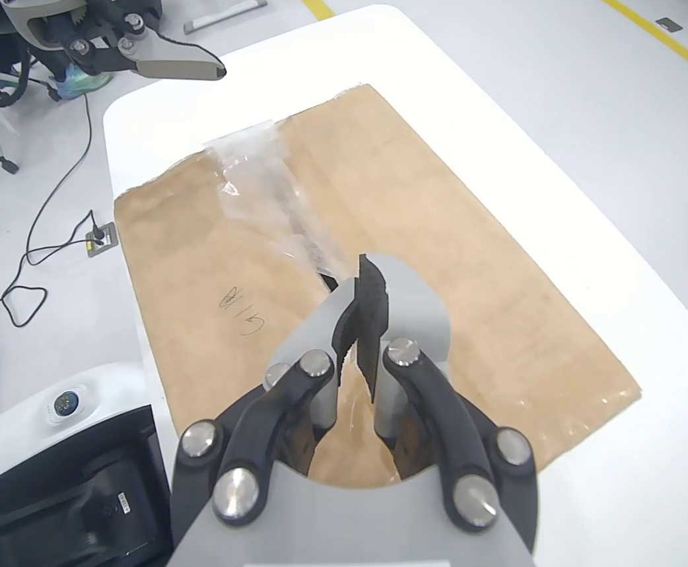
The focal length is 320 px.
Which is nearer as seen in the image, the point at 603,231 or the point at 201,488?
the point at 201,488

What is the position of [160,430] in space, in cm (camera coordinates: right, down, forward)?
(-20.5, 16.2, 35.1)

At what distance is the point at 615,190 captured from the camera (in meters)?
1.078

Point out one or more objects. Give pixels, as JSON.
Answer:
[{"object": "tape", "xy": [250, 161]}]

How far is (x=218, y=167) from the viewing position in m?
0.265

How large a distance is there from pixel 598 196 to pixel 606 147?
0.838 feet

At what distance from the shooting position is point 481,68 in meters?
1.378

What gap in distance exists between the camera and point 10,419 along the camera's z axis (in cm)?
65.4

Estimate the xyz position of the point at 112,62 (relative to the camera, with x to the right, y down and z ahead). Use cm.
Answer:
(-13.3, -12.6, 17.7)

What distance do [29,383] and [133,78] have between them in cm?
146.5

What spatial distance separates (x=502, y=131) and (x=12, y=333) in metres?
1.596

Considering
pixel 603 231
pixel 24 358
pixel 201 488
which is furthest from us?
pixel 24 358

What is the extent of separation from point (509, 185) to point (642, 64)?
1734 mm

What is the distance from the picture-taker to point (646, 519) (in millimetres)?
259

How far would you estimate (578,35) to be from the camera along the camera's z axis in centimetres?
140.3

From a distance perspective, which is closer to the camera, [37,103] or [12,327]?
[12,327]

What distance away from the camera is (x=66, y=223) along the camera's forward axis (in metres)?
1.253

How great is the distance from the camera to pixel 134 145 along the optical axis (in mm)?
518
